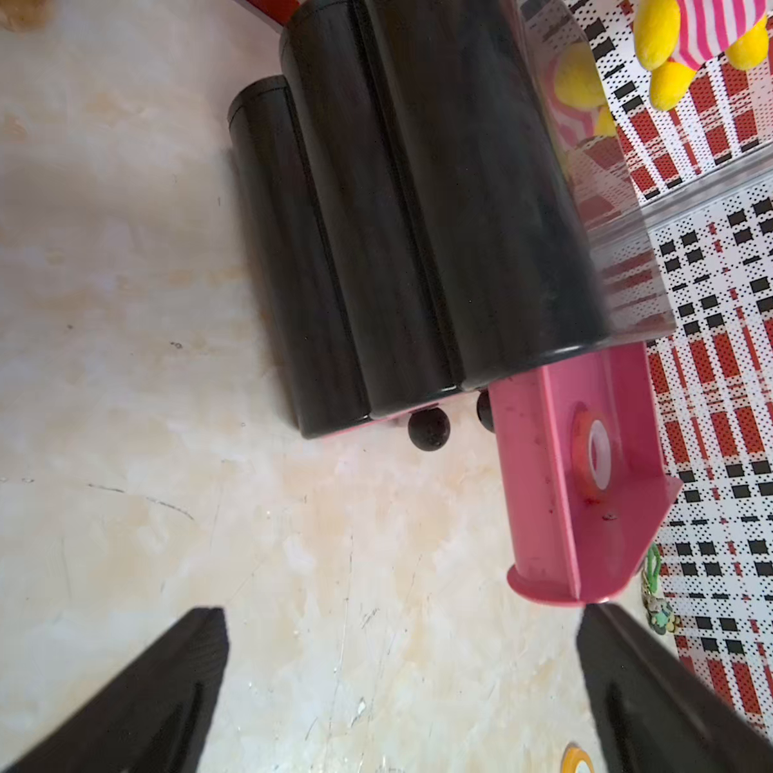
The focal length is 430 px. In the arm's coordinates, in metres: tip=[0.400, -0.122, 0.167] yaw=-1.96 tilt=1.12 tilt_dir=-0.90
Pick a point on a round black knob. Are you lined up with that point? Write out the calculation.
Round black knob: pixel (427, 422)
Where the gripper would land if lowered vertically: (155, 613)
Error right in the image: about 0.142 m
Error up in the image: about 0.110 m
Image right, in the arm's axes = (cos(yaw), sin(yaw)) = (cos(-1.96), sin(-1.96)) = (-0.379, -0.925)
Image up, in the arm's axes = (-sin(yaw), cos(yaw)) = (0.925, -0.379)
Move = error right * image right + error up * image up = 0.142 * (-0.379, -0.925) + 0.110 * (0.925, -0.379) = (0.048, -0.173) m
New position = tip + move = (0.400, -0.122) + (0.048, -0.173) = (0.448, -0.295) m
Distance to move = sqrt(0.048^2 + (-0.173)^2) = 0.180 m
Lined up (within 0.02 m)? 0.180 >= 0.02, so no
